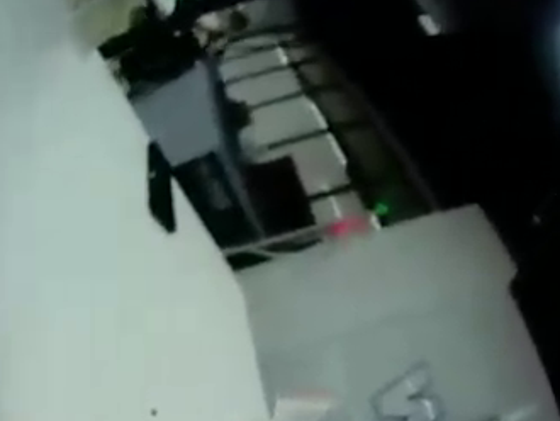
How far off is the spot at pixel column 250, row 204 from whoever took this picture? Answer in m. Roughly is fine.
2.6
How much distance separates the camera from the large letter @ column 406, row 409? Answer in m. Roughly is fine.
2.1
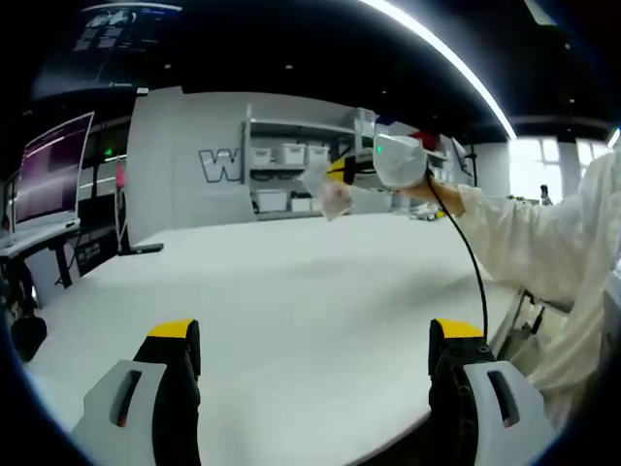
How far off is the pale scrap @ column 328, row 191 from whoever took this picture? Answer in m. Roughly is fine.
0.4
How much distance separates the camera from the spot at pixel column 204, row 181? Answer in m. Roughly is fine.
2.4
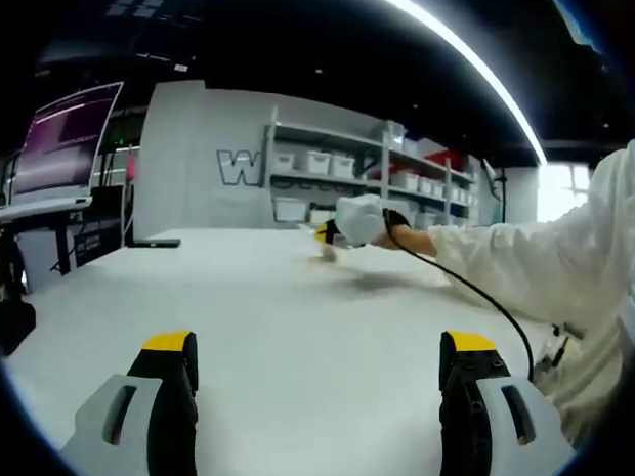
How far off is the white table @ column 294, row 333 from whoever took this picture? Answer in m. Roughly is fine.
0.2
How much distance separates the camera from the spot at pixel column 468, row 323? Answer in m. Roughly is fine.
0.2
